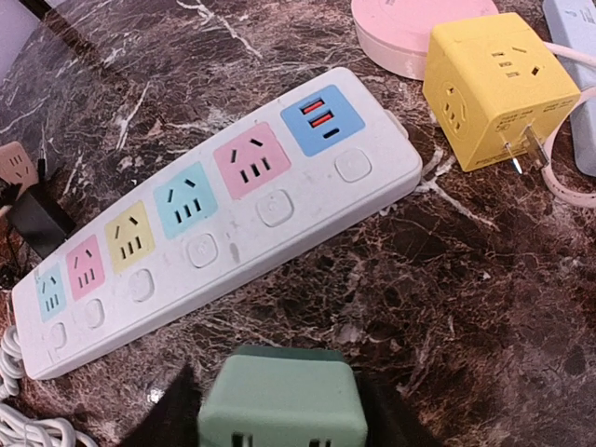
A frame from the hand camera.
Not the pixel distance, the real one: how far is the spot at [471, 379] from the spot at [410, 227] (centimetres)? 8.7 centimeters.
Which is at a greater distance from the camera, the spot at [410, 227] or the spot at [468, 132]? The spot at [410, 227].
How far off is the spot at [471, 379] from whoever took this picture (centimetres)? 13.1 centimeters.
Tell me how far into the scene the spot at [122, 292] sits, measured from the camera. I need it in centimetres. 15.9 centimeters.
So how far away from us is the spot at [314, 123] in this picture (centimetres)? 15.7 centimeters.
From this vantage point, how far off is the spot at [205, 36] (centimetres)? 24.4 centimeters.
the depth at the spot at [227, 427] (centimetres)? 6.7 centimeters.
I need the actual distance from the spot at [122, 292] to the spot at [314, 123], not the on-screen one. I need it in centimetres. 13.8 centimeters.
